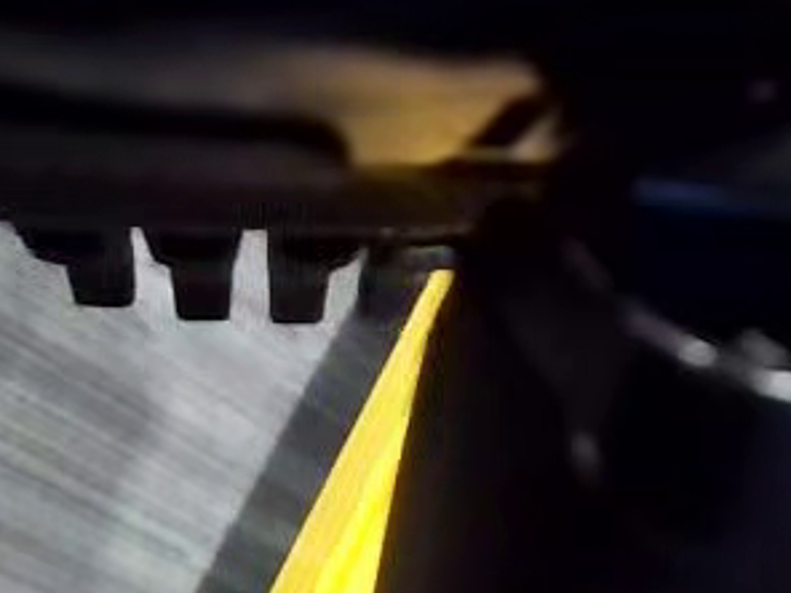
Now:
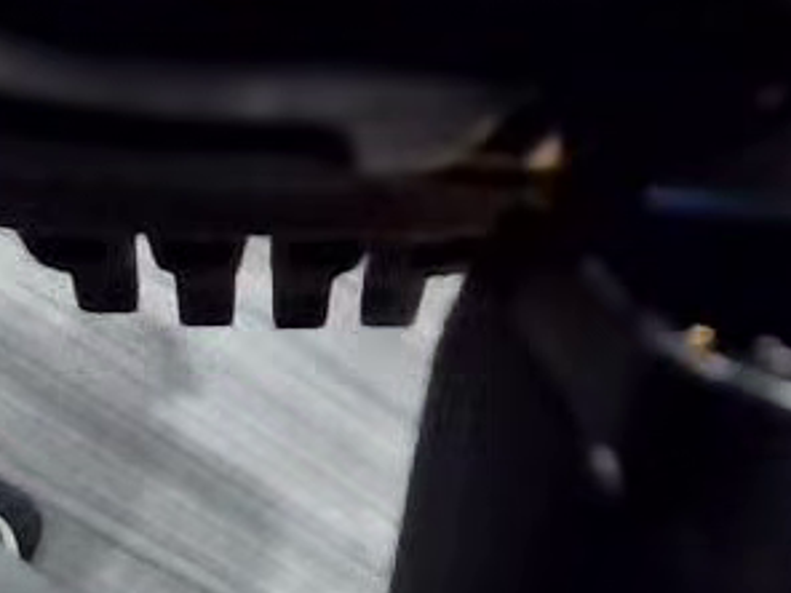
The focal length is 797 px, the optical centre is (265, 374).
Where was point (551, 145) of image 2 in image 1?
on the gripper
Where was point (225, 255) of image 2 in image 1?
on the gripper
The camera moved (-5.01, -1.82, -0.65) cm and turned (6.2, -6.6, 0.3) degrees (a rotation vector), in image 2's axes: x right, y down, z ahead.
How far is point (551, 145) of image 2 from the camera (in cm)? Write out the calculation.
Same point in image 1: it moves with the camera, so can't triangulate
Estimated depth ≈ 5.6 cm
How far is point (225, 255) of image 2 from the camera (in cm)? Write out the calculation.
Same point in image 1: it moves with the camera, so can't triangulate
Estimated depth ≈ 13.5 cm
